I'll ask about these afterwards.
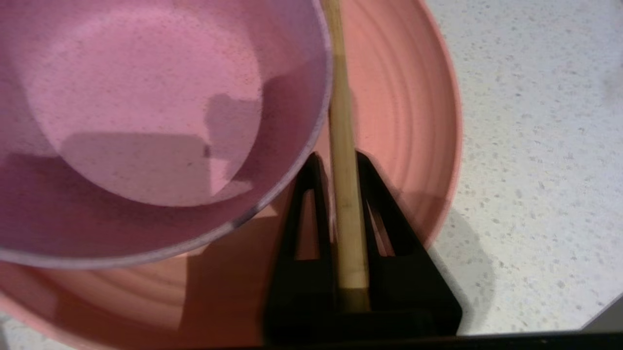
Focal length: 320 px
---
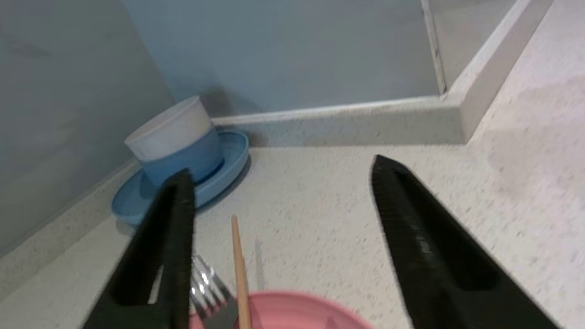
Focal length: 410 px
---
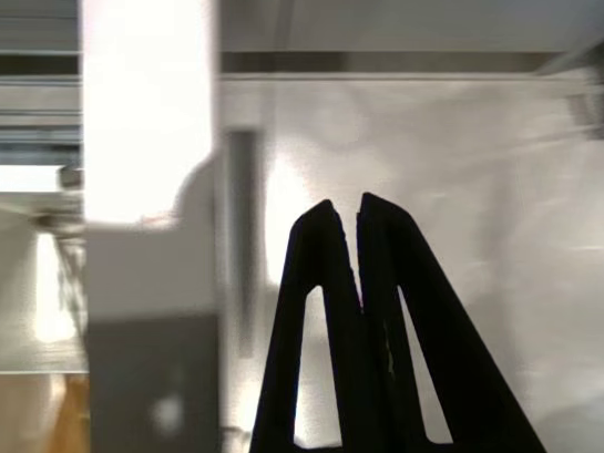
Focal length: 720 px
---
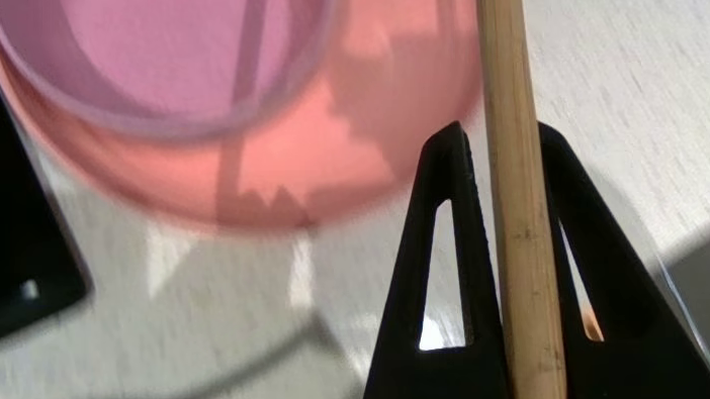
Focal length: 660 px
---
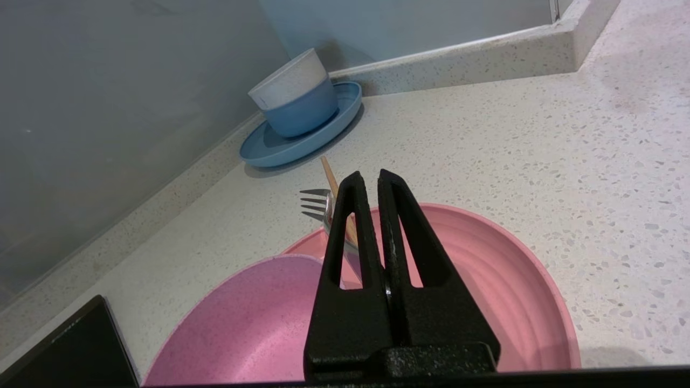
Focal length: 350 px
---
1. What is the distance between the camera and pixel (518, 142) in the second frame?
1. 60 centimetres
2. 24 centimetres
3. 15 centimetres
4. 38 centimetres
4
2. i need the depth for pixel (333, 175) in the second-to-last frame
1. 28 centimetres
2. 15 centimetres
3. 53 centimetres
1
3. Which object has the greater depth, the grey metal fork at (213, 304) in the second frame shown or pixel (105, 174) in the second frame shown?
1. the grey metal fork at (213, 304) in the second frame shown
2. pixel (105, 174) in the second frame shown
2
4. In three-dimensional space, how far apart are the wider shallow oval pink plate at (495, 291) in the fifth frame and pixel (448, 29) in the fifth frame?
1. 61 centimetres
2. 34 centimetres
2
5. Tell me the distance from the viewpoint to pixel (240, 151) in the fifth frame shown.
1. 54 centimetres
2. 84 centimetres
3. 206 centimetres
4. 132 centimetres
1
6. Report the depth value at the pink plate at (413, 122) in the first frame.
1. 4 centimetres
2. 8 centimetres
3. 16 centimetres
3
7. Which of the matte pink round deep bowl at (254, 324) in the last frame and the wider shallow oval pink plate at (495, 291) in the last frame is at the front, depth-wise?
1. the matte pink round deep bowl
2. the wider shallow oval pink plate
2
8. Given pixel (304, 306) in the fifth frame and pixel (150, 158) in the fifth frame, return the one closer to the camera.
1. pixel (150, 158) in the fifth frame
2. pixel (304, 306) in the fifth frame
2
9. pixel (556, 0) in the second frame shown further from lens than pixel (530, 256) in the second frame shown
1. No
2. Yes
2
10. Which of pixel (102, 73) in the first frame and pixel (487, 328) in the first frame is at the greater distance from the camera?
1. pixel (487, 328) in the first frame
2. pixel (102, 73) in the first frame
1
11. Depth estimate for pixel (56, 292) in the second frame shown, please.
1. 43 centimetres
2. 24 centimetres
1
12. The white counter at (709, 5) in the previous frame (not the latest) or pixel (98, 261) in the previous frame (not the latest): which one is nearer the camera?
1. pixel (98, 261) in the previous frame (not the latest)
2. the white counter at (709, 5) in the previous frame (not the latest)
1
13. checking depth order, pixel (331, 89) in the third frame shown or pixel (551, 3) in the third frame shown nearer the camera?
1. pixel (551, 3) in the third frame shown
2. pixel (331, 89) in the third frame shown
1
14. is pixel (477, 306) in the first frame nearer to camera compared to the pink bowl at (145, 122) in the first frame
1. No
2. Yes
1
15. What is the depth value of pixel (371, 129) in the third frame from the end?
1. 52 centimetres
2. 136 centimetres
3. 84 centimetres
3
